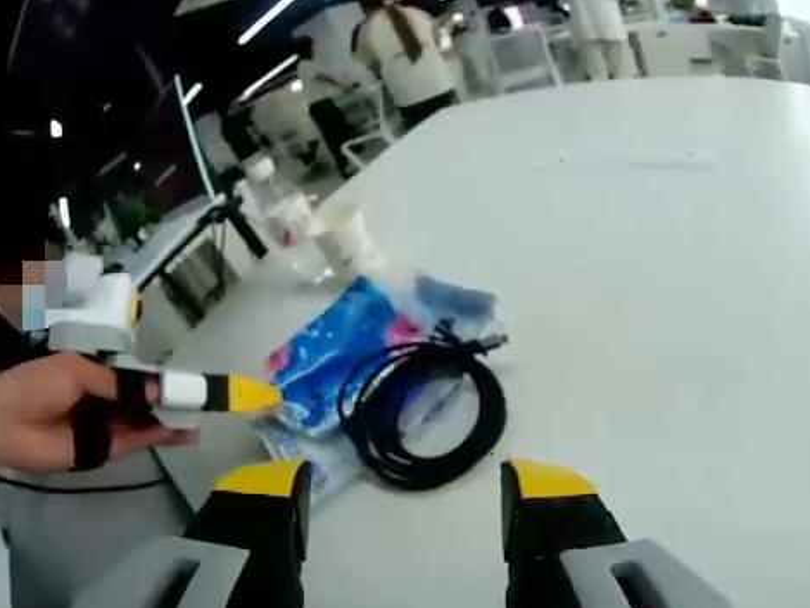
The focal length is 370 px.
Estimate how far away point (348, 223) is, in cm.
38.9
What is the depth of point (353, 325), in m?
0.289
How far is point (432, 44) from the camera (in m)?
1.840
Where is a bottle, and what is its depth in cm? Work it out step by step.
Pixel: (282, 202)
Edge pixels: (268, 230), (310, 209)
Size in the image = √((310 − 268)² + (230 − 209)²) = 47 px
Physical size ≈ 5.9 cm
Depth = focal length × physical size / size in the image = 370 × 5.9 / 47 = 46.4 cm
